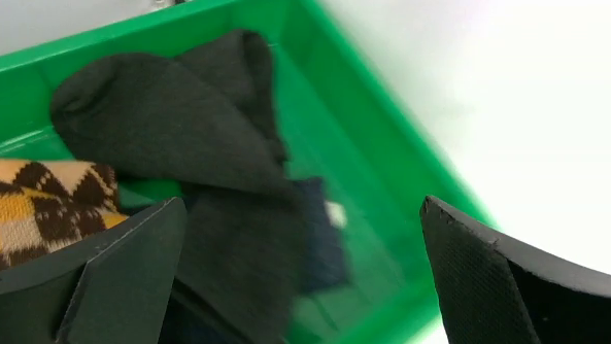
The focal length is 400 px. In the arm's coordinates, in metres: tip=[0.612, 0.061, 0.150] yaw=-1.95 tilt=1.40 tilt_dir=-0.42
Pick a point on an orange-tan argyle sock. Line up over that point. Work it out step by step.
Orange-tan argyle sock: at (23, 211)
Going straight down, the gripper lands at: (259, 269)
Offset right in the picture: about -0.106 m
Offset up in the picture: about 0.002 m
Picture right, in the arm's axes = (cos(yaw), sin(yaw)) = (cos(-1.95), sin(-1.95)) = (-0.370, -0.929)
Picture up, in the arm's axes = (-sin(yaw), cos(yaw)) = (0.929, -0.370)
Move = offset right * picture right + offset up * picture up = -0.106 * (-0.370, -0.929) + 0.002 * (0.929, -0.370) = (0.041, 0.098) m
Target = tip + move = (0.612, 0.061) + (0.041, 0.098) = (0.653, 0.159) m
Length of the move = sqrt(0.041^2 + 0.098^2) = 0.106 m
Lined up already (within 0.02 m)? 0.106 >= 0.02, so no
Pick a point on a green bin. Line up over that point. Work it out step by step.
Green bin: at (363, 129)
Going straight down, the gripper lands at: (259, 269)
Offset right in the picture: about 0.069 m
Offset up in the picture: about 0.104 m
Picture right, in the arm's axes = (cos(yaw), sin(yaw)) = (cos(-1.95), sin(-1.95)) = (-0.370, -0.929)
Picture up, in the arm's axes = (-sin(yaw), cos(yaw)) = (0.929, -0.370)
Move = offset right * picture right + offset up * picture up = 0.069 * (-0.370, -0.929) + 0.104 * (0.929, -0.370) = (0.071, -0.103) m
Target = tip + move = (0.612, 0.061) + (0.071, -0.103) = (0.683, -0.042) m
Length of the move = sqrt(0.071^2 + (-0.103)^2) = 0.125 m
Lined up already (within 0.02 m)? 0.125 >= 0.02, so no
